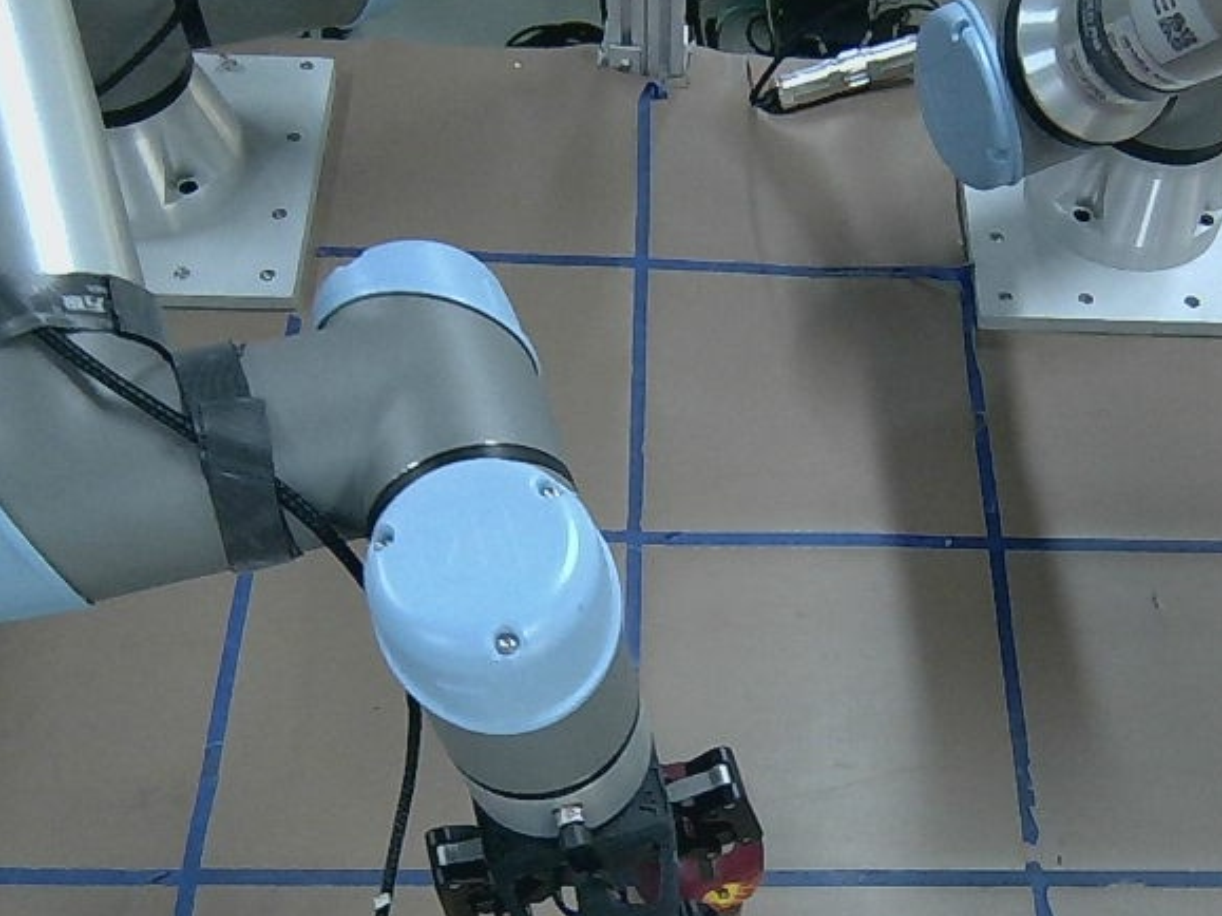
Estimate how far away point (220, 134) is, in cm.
106.2
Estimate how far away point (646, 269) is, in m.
1.090
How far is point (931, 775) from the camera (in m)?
0.896
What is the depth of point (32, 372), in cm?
48.5
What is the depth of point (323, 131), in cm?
113.6
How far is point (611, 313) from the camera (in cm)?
106.2
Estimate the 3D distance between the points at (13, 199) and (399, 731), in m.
0.453
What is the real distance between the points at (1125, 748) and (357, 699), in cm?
47.5
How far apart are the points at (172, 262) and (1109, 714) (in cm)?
72.5
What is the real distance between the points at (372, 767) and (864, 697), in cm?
30.3
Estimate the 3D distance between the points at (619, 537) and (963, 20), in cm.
38.4
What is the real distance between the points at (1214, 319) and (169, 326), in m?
0.755
